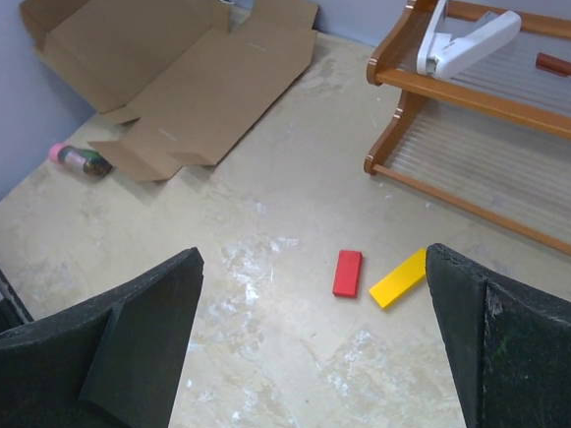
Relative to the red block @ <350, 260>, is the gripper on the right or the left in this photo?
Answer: left
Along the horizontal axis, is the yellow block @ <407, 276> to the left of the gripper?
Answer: no
